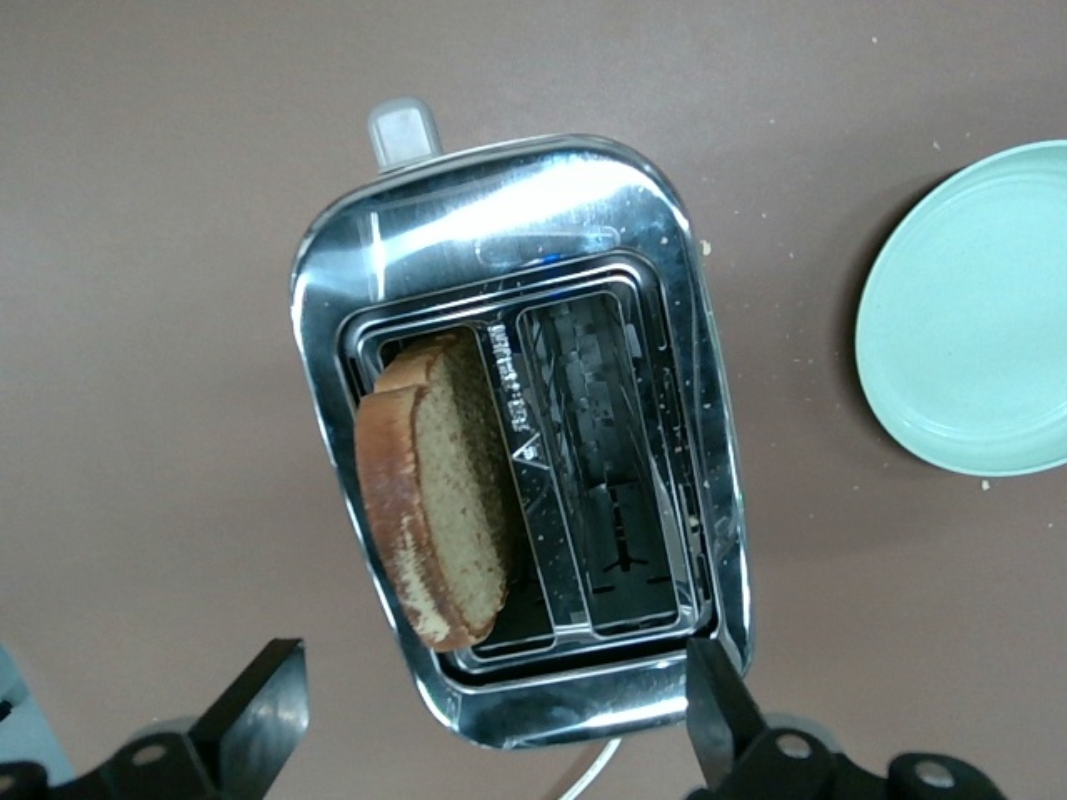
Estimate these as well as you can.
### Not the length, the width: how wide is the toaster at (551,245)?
Around 150 mm.

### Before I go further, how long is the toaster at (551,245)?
Around 244 mm.

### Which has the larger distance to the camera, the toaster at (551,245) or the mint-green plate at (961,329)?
The mint-green plate.

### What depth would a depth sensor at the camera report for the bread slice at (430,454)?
Around 215 mm.

